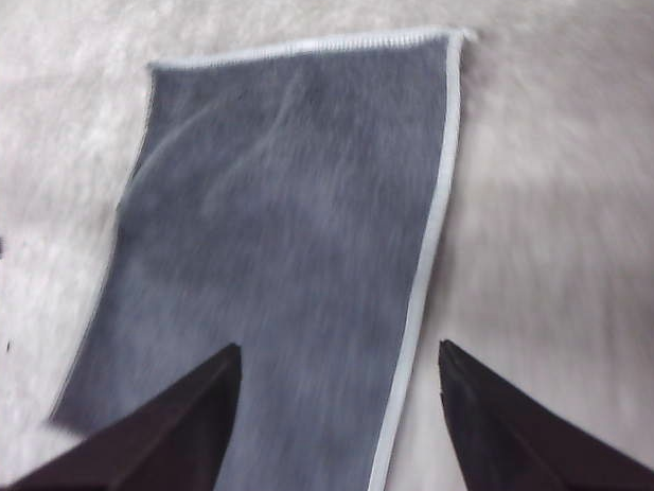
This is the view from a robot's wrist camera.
<question>How much more depth does the cloth at (287, 234) have than the point at (170, 470)? Roughly is fine. Don't use digits.</question>
<answer>Fifteen centimetres.</answer>
<question>Checking: how far is the point at (213, 180) from my camera right now? Roughly is fine. Don't use digits.</question>
<answer>Twenty-eight centimetres.</answer>
<question>I want to know how far the point at (186, 258) is from the camera. Roughly is fine. Don't use digits.</question>
<answer>Twenty-eight centimetres.</answer>
<question>Roughly how far is the point at (170, 470) from the point at (213, 180) in the actual scene? Roughly is fine. Don't use digits.</question>
<answer>Twenty-one centimetres.</answer>
